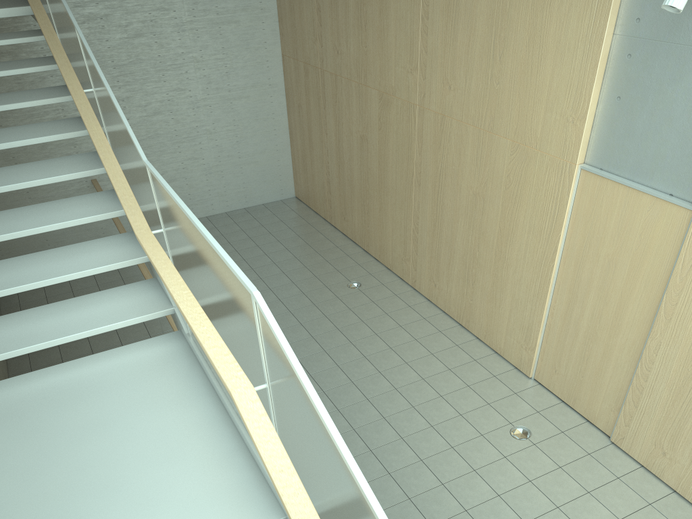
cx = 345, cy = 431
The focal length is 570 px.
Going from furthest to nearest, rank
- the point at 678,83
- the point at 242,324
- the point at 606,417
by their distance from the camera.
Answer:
1. the point at 606,417
2. the point at 678,83
3. the point at 242,324

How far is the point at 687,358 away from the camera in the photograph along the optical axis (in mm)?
4091

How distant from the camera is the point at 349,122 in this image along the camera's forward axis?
726 centimetres

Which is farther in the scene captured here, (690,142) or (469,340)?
(469,340)

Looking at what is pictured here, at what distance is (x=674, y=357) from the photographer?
13.7 feet

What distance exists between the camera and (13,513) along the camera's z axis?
261cm

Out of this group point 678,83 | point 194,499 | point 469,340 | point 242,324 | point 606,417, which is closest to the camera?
point 242,324

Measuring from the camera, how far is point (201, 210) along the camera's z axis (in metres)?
9.11

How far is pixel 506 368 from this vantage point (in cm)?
590

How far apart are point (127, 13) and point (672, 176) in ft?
22.9

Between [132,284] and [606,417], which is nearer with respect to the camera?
[132,284]

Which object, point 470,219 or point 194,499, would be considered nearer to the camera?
point 194,499

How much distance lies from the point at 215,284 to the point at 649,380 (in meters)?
3.58

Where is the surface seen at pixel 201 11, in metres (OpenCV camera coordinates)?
(-1.91, -5.55, 7.60)

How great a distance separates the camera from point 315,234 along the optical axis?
28.0 ft

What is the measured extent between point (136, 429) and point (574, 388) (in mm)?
3932

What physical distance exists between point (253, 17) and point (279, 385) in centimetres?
821

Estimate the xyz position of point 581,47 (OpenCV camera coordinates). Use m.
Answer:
(1.65, -2.68, 4.02)

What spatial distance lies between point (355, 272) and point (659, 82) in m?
4.33

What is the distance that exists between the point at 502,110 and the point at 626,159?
130 centimetres

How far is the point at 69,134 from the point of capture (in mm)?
4477

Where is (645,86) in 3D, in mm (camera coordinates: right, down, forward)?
(1970, -2270, 3783)

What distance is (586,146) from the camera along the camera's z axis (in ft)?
14.2
